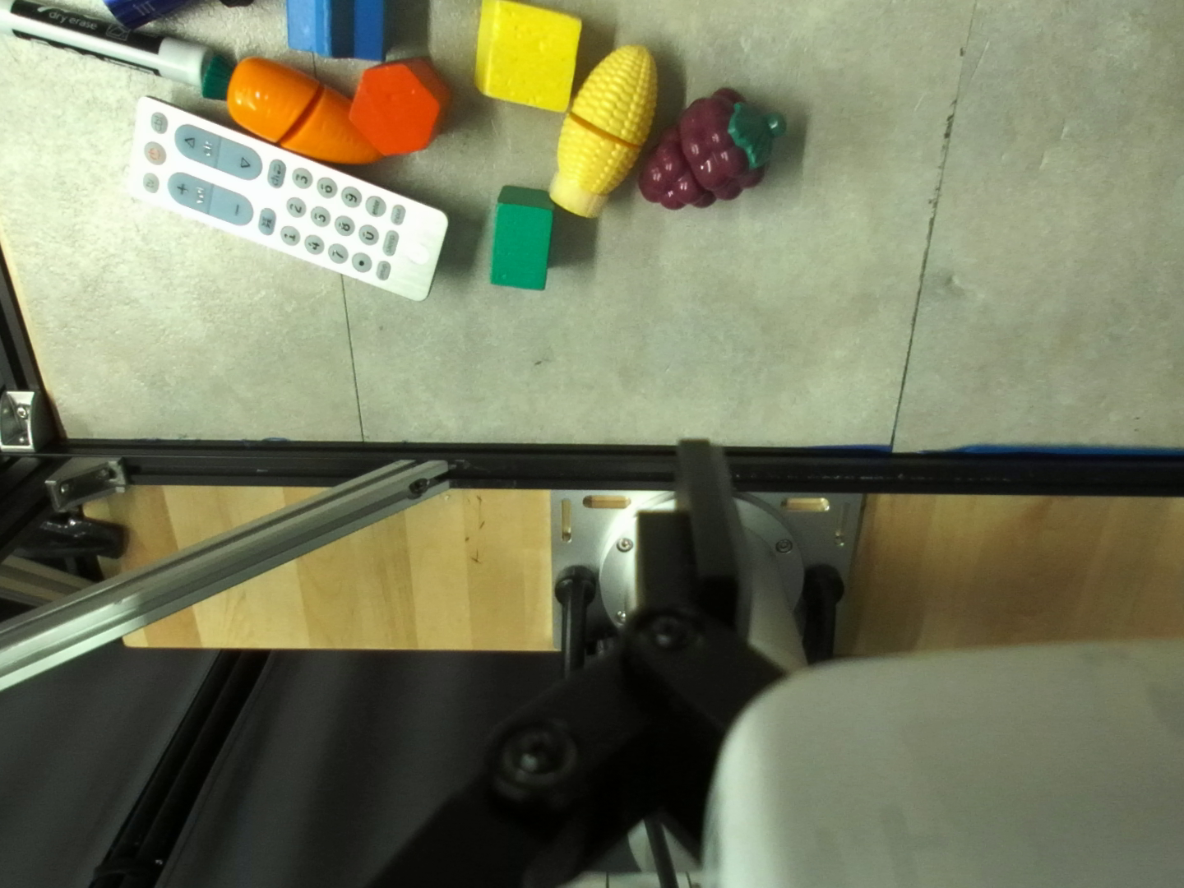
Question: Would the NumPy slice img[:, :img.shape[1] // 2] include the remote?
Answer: yes

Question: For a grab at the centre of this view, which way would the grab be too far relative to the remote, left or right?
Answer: right

